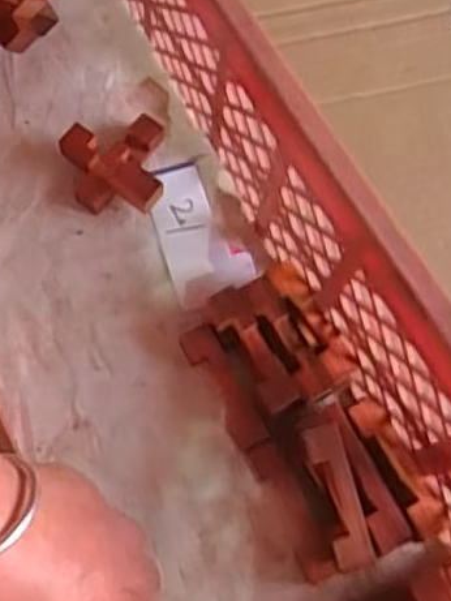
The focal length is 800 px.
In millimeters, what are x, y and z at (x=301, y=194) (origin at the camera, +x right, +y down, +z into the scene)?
(43, -60, 451)

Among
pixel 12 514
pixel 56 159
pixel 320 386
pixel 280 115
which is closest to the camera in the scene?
pixel 12 514

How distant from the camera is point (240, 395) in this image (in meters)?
0.529

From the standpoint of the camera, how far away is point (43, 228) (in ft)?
1.838

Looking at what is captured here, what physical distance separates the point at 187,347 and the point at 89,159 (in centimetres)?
14.7

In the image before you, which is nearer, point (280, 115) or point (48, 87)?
point (280, 115)

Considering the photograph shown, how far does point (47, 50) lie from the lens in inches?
23.56

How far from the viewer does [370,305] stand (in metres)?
0.455

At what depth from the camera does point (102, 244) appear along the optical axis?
1.846 ft

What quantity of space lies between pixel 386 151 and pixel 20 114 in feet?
0.918

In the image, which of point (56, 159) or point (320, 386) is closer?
point (320, 386)

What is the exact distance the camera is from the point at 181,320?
550 mm

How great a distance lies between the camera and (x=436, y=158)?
60.7cm

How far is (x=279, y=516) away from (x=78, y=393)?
14.4cm

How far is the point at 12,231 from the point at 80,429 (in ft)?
0.473

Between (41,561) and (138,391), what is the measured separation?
151 mm

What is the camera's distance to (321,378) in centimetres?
51.1

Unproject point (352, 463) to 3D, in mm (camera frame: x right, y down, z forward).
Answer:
(72, 91, 499)

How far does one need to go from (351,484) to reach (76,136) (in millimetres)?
285

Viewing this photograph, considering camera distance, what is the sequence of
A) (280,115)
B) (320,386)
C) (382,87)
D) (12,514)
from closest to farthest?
(12,514) → (280,115) → (320,386) → (382,87)

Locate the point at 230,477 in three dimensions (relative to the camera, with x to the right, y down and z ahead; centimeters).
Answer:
(0.1, 10.6, 52.8)

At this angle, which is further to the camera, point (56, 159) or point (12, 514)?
point (56, 159)

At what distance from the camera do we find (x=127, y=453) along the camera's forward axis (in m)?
0.527
